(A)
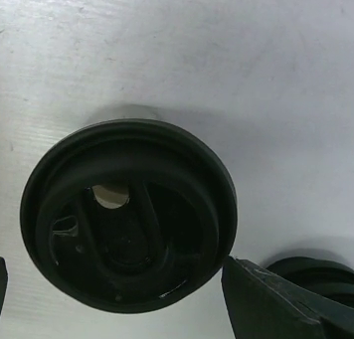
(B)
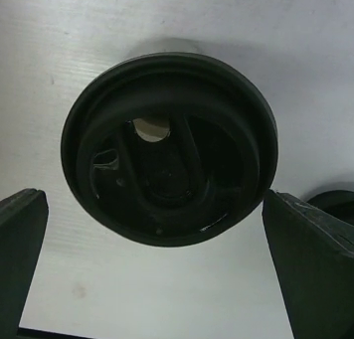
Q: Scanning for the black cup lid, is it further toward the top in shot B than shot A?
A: Yes.
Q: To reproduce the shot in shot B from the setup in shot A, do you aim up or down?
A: Down.
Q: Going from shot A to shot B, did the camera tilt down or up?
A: Down.
